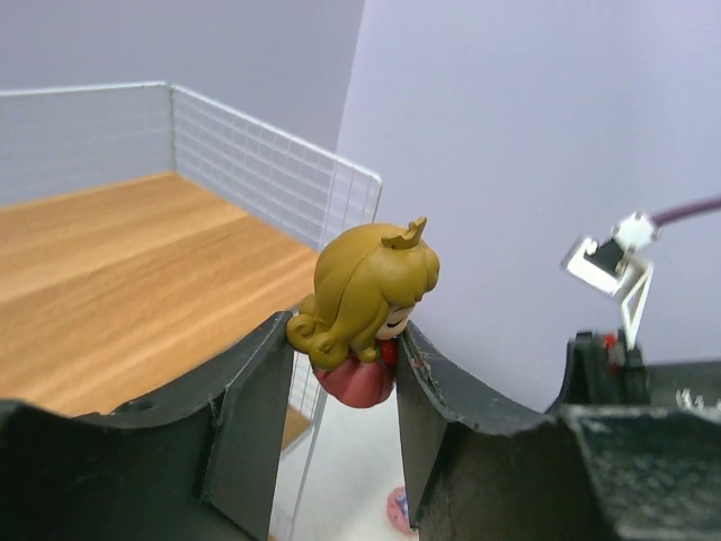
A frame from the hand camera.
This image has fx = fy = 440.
From the camera, how far is the point at <279, 250>?
0.300 m.
How far does the top board at <112, 283> lie from the point of view of this shot?
0.239 m.
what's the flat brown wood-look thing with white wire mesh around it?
a wooden shelf board
Is the point at <225, 233> more than 0.6 m from where the picture was taken? Reply YES or NO.
NO.
Depth to the point at <394, 196>, please.
0.852 m.
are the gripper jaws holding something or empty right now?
They're closed on a small figurine.
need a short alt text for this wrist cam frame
A robot gripper holds a small blonde-haired figurine near a wooden shelf with white wire mesh sides.
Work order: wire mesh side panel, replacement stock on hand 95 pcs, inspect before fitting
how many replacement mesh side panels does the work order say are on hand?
The work order lists 95 pcs on hand.
